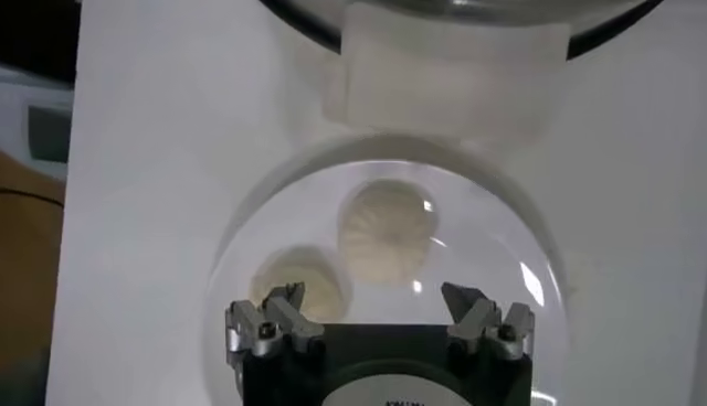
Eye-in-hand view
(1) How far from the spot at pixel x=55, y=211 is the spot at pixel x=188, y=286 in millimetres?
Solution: 989
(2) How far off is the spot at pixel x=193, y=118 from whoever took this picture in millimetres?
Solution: 330
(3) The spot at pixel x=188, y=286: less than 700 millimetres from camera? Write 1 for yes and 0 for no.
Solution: 1
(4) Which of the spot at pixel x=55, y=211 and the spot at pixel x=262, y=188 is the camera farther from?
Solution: spot at pixel x=55, y=211
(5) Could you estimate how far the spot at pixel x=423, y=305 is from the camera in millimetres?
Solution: 329
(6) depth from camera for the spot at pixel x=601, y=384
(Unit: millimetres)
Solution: 332
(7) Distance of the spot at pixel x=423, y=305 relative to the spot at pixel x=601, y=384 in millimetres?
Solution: 179
